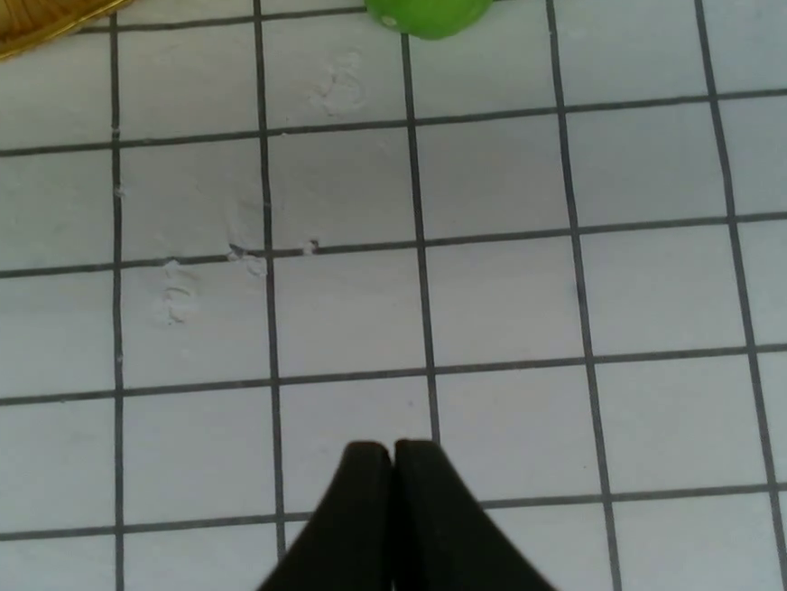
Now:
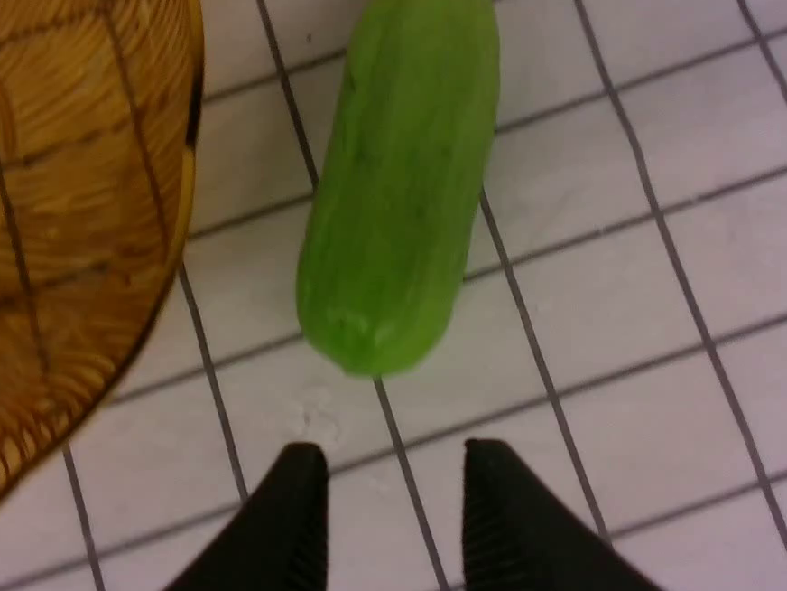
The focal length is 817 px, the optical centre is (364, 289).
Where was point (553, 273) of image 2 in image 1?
[590, 8]
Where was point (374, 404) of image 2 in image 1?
[397, 76]
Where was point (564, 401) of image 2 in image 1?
[570, 117]
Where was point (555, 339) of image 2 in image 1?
[575, 64]
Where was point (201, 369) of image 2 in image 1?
[250, 17]
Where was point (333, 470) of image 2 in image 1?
[347, 128]
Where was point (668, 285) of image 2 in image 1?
[689, 41]
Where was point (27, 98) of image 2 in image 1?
out of view
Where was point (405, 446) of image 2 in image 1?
[417, 122]
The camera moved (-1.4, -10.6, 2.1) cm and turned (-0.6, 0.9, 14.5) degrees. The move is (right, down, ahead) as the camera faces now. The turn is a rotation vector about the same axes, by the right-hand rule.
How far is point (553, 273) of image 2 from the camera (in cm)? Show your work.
In image 1: (590, 8)
Lens distortion: small
Without the rotation = (590, 8) rotated by (0.6, -0.9, -14.5) degrees = (499, -47)
Parallax in y = -47 − 273 = -320 px
Pixels from centre = -47 − 289 = -336 px
Depth = (focal length × move down − pixels from centre × move ahead) / parallax = (817 × (-10.6) − (-336) × 2.1) / (-320) = (-8660.2 − (-705.6)) / (-320) = -7954.6 / (-320) = 24.9 cm
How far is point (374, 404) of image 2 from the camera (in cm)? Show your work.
In image 1: (397, 76)
Lens distortion: small
Without the rotation = (397, 76) rotated by (0.6, -0.9, -14.5) degrees = (329, 67)
Parallax in y = 67 − 404 = -337 px
Pixels from centre = 67 − 289 = -222 px
Depth = (focal length × move down − pixels from centre × move ahead) / parallax = (817 × (-10.6) − (-222) × 2.1) / (-337) = (-8660.2 − (-466.2)) / (-337) = -8194 / (-337) = 24.3 cm
